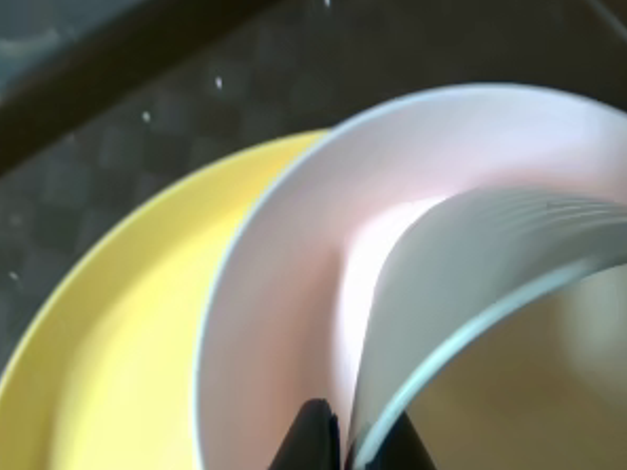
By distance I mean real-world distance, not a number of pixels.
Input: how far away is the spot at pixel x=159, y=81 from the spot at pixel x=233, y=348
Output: ~9.4 cm.
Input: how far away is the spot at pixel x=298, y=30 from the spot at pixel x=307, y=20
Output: ~0.4 cm.
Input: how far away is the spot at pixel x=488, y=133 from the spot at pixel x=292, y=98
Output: ~6.9 cm.
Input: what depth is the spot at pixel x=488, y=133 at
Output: ~14.5 cm.
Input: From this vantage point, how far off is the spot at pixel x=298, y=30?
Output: ~20.1 cm.
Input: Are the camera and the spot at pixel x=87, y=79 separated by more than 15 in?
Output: No.
